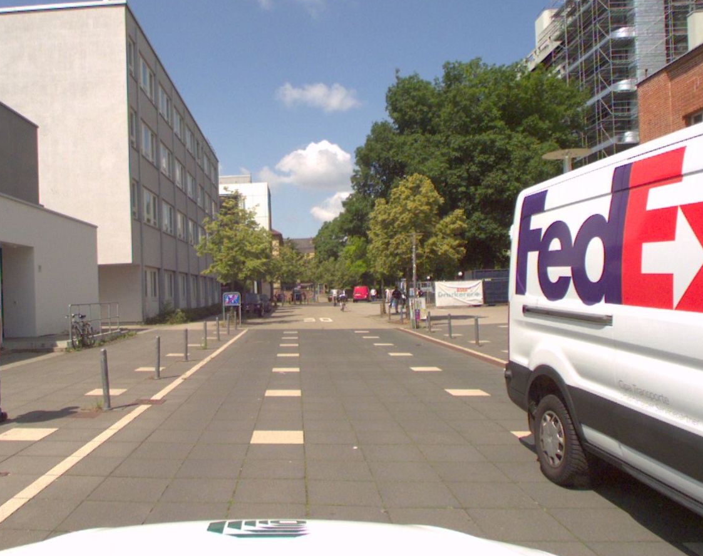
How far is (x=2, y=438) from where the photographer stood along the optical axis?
6.01 m

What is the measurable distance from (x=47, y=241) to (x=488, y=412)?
16.3m

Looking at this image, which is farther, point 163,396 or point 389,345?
point 389,345

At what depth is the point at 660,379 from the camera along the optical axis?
380 cm

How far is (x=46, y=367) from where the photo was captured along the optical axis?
12305 millimetres

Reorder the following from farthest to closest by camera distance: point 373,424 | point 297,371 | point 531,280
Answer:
1. point 297,371
2. point 373,424
3. point 531,280

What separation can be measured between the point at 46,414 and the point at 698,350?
7.09 metres

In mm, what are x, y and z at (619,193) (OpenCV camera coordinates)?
(1681, -534, 4321)

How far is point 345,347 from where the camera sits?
17.5 m

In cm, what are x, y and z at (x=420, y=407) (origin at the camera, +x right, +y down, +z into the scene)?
(83, 170, 831)

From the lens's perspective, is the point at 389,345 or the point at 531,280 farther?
the point at 389,345

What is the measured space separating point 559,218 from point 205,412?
494 centimetres

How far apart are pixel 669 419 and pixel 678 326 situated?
0.53m

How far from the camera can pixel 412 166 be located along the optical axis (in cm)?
4828

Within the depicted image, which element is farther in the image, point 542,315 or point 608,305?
point 542,315

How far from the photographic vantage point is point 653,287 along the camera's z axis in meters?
3.89

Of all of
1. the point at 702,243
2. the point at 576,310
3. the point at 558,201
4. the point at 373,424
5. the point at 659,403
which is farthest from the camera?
the point at 373,424

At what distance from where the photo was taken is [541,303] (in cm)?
537

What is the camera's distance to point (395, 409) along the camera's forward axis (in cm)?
817

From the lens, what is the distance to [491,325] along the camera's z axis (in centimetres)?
2650

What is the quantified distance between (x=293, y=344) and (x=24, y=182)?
38.1 feet

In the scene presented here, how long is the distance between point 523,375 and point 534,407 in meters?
0.28

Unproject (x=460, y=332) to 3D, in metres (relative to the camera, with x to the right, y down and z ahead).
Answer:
(3.73, 1.96, 23.11)
